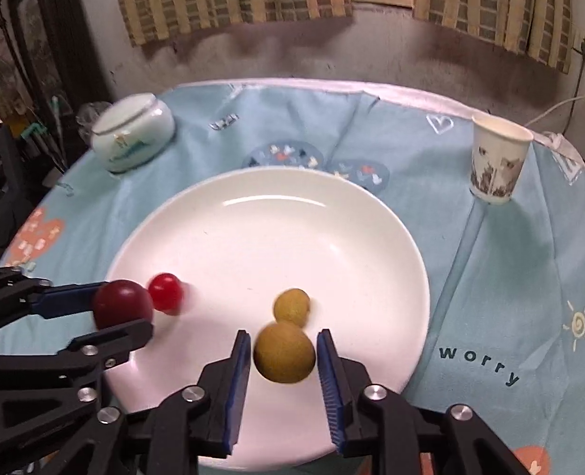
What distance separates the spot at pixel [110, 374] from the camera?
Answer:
158 millimeters
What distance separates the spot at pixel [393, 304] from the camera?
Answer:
193 millimeters
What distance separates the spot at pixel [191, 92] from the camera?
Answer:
543 millimeters
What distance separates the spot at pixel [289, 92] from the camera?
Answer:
460 millimeters
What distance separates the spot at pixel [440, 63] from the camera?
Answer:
701 millimeters
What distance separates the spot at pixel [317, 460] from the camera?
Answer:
141 millimeters
